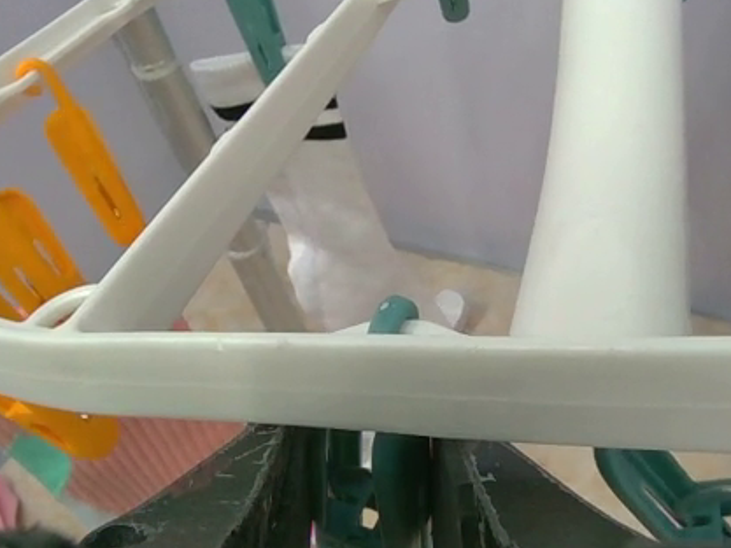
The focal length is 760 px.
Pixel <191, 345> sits 0.12 metres from the camera.
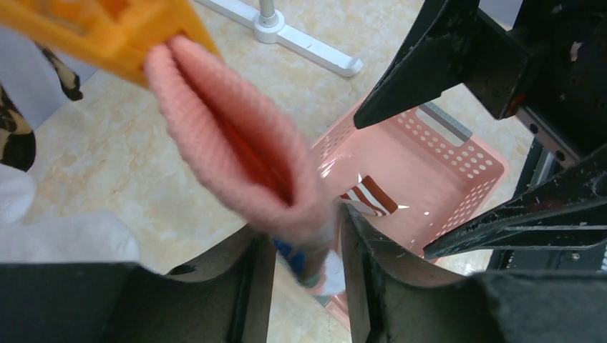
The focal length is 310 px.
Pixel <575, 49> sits 0.14 metres from the camera.
